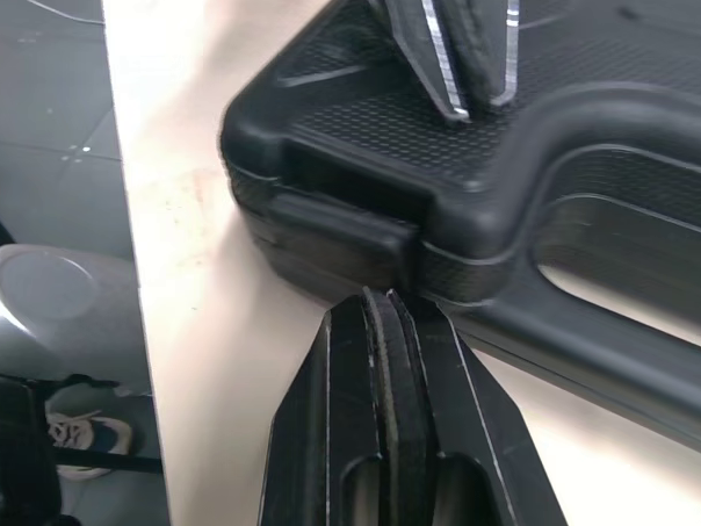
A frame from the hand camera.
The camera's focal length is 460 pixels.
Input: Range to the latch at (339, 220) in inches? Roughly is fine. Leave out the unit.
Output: 3
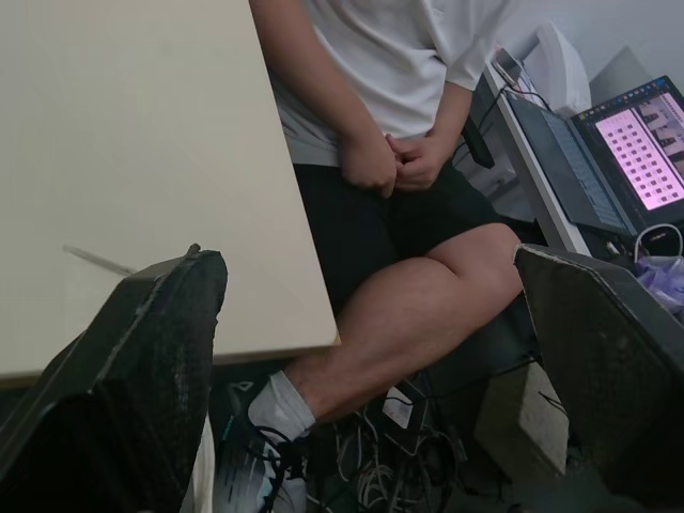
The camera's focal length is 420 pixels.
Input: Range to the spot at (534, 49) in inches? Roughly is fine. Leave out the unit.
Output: 44
